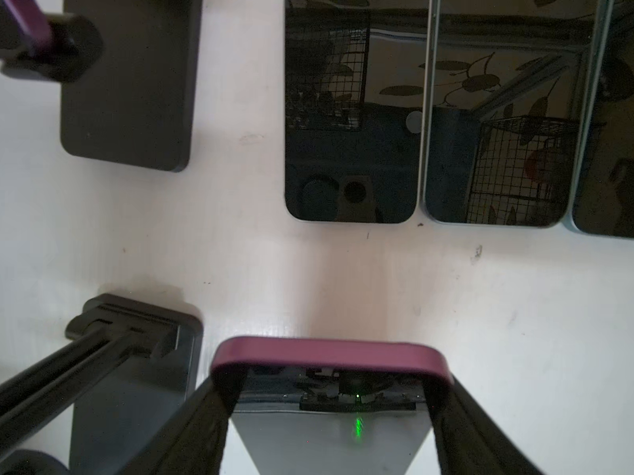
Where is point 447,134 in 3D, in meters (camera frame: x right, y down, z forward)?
(0.065, -0.048, 0.128)

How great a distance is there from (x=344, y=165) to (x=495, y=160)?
0.244ft

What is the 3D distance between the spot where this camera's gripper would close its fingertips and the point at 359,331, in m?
0.06

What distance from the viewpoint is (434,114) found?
0.13 meters

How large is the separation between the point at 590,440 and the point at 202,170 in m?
0.26

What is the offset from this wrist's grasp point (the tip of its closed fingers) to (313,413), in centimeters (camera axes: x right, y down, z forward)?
(-0.5, -0.4, -2.3)

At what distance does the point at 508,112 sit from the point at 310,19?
4.17 inches

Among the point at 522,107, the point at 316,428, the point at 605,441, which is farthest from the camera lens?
the point at 605,441

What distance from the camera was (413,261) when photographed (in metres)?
0.15

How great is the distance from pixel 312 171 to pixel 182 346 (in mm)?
121

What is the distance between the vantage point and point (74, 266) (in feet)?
0.57

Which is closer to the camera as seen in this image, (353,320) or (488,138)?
(488,138)

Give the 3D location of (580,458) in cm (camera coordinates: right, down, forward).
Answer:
(15.1, 11.9, 14.8)

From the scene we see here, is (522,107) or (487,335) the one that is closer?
(522,107)

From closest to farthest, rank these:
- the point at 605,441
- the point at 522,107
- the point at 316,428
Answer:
the point at 316,428 → the point at 522,107 → the point at 605,441

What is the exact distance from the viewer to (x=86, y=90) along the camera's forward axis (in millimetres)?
151

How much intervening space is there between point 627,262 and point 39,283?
340 mm

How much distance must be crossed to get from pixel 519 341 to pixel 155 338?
0.20 metres

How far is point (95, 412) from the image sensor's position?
177 millimetres

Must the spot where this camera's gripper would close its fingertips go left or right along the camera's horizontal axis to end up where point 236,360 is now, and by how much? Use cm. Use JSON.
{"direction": "left", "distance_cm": 2.6}

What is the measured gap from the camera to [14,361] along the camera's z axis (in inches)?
7.34

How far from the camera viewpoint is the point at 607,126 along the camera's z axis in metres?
0.12

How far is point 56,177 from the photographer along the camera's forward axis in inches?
6.59

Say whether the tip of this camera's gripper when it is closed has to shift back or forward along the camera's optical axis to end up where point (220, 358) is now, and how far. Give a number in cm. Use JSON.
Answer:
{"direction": "back", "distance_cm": 2.0}

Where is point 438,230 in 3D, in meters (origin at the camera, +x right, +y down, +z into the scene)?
(0.067, -0.004, 0.142)

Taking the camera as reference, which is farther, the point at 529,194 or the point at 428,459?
the point at 428,459

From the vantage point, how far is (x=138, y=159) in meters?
0.15
